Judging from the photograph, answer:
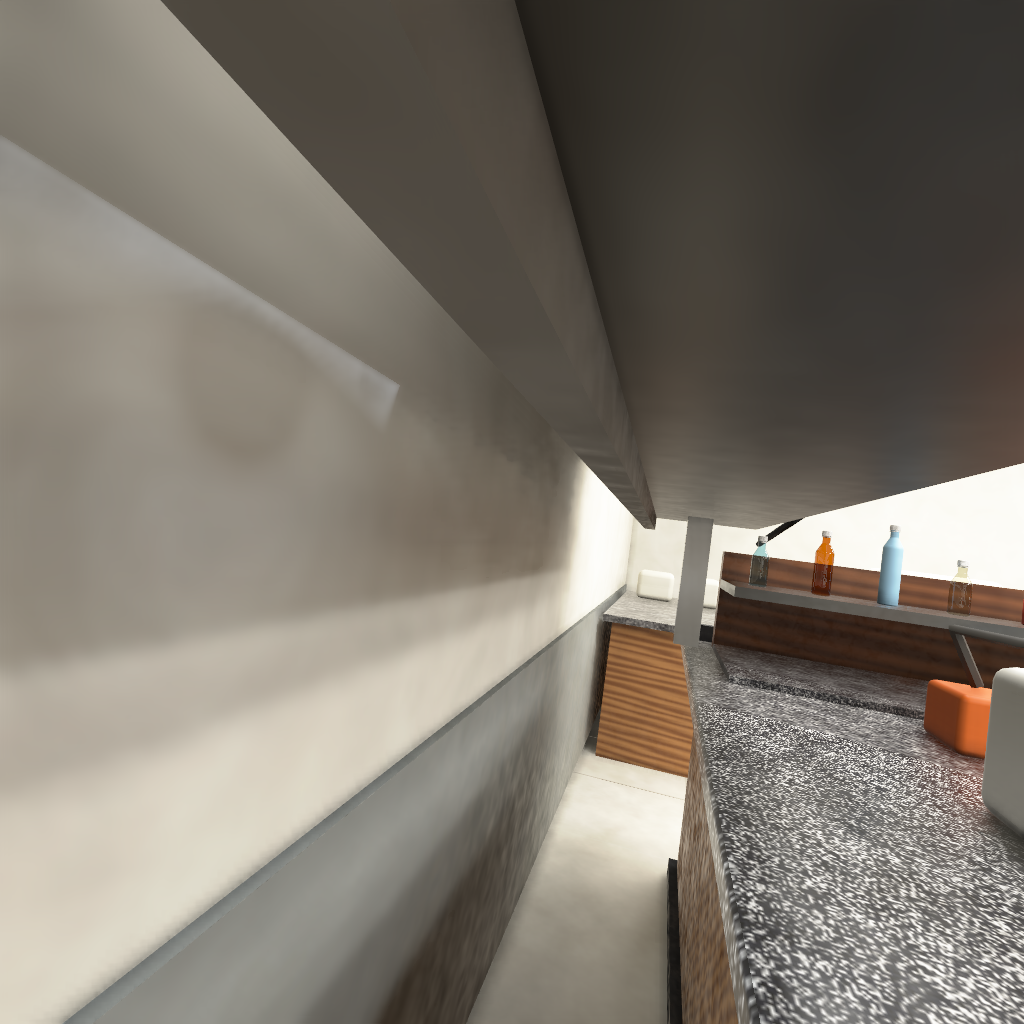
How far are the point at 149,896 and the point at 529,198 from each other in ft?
1.817

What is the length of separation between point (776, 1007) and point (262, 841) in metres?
0.470

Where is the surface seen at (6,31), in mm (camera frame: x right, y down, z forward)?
(-258, -245, 280)

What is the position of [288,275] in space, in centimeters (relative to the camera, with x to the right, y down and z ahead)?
(-20.0, -21.2, 49.2)

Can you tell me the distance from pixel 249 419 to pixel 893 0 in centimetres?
46.5

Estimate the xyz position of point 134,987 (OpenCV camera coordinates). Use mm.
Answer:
(-278, 350, 405)

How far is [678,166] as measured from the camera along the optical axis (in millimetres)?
187

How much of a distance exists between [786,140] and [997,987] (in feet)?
2.170

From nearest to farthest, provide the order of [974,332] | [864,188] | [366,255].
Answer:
[864,188] < [974,332] < [366,255]

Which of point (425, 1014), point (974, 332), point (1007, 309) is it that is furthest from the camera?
point (425, 1014)

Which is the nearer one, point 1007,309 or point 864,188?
point 864,188

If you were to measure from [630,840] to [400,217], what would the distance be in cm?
265.9

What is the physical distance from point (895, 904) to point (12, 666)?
30.50 inches

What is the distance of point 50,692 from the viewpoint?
0.339 metres

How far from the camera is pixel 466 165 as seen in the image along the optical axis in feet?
0.408

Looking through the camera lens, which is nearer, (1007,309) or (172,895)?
(1007,309)

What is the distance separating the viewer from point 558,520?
181.7cm

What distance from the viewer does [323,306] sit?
0.544 metres

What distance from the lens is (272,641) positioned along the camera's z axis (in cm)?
53.0

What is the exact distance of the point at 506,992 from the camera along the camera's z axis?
146.6cm

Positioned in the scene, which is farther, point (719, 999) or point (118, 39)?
point (719, 999)

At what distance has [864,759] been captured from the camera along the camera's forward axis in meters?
0.981

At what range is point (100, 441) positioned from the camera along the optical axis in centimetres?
35.0
